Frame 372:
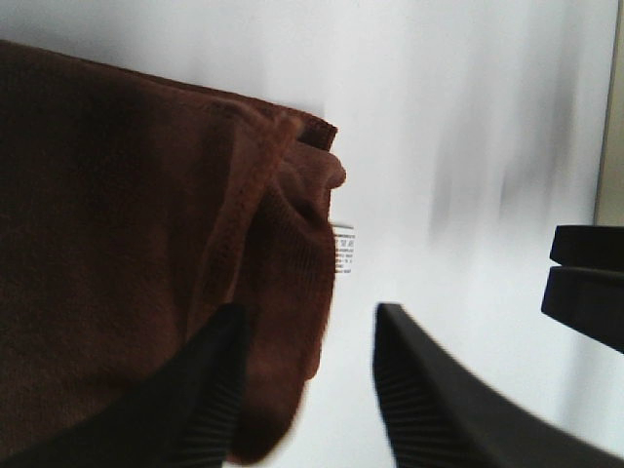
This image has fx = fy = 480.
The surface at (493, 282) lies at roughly 35 centimetres from the camera.
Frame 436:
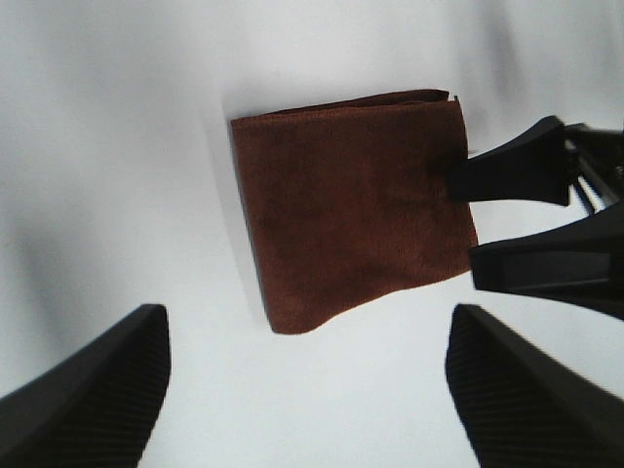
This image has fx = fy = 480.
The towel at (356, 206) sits 30 centimetres from the camera.
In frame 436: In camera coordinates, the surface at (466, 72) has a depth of 35 centimetres.
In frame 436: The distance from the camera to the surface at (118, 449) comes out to 9 centimetres.
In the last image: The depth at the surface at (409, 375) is 35 centimetres.
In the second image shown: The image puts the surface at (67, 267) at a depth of 25 centimetres.
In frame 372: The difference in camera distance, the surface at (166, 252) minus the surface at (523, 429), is 12 centimetres.
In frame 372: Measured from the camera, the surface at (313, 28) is 22 centimetres away.
